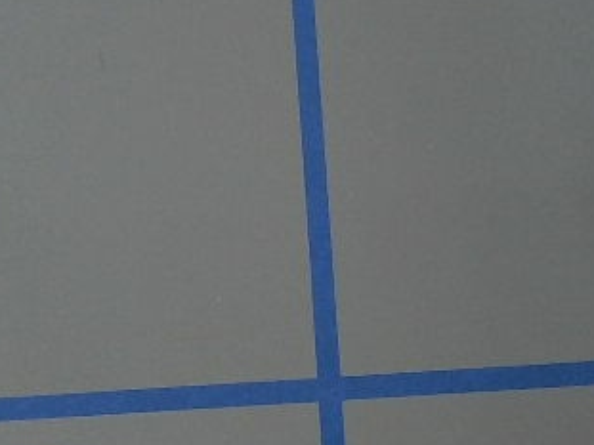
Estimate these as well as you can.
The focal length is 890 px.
From this vantage point, how far off is the surface at (41, 29)?
A. 32.6 inches B. 8.0 inches C. 3.9 inches D. 16.1 inches
=> D
What is the depth value of the surface at (136, 50)?
A. 8.3 inches B. 30.8 inches C. 16.0 inches
=> C
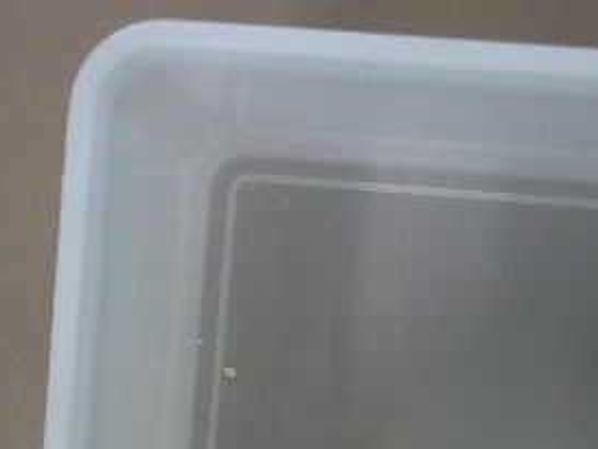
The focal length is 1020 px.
From this vantage point, how far off is the surface at (106, 55)?
A. 43.6 inches B. 12.2 inches C. 23.1 inches D. 6.5 inches
=> D
What is the depth value of the surface at (139, 99)?
A. 7.3 inches B. 3.1 inches C. 2.0 inches D. 4.7 inches
=> A
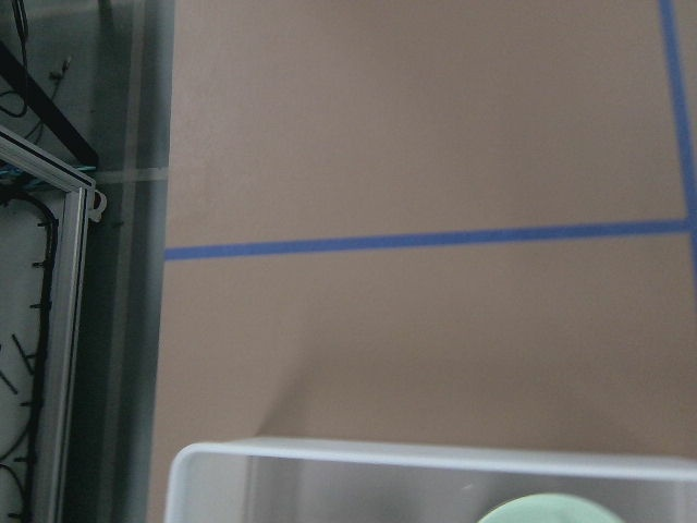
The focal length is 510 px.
From this vantage point, how far off is the surface at (508, 325)?
A. 16.0 inches B. 10.9 inches
=> A
What is the depth value of the surface at (263, 497)?
A. 15.6 inches B. 22.3 inches
=> A
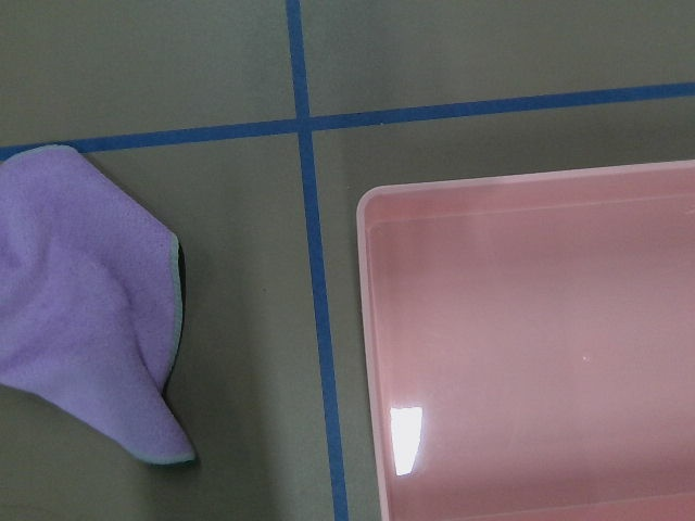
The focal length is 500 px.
From this vantage point, how far off is the surface at (433, 117)?
A. 7.0 inches B. 14.6 inches
=> B
What is the depth value of the surface at (409, 475)?
A. 6.9 inches B. 14.3 inches
=> B
